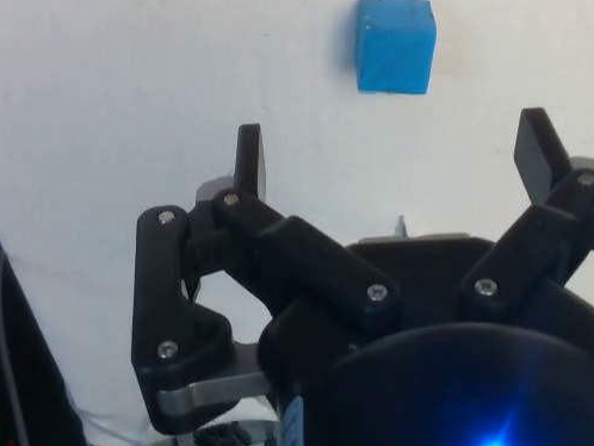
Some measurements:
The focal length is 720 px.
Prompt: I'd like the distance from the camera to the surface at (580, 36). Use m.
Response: It's roughly 0.532 m from the lens.

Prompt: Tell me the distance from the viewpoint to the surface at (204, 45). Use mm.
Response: About 546 mm.

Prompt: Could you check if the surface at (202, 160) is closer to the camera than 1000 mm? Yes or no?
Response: yes

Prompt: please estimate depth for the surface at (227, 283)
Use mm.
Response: I'd say 716 mm.

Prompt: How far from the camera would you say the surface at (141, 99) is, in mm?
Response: About 579 mm from the camera.

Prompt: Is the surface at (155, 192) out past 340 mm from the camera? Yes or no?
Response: yes

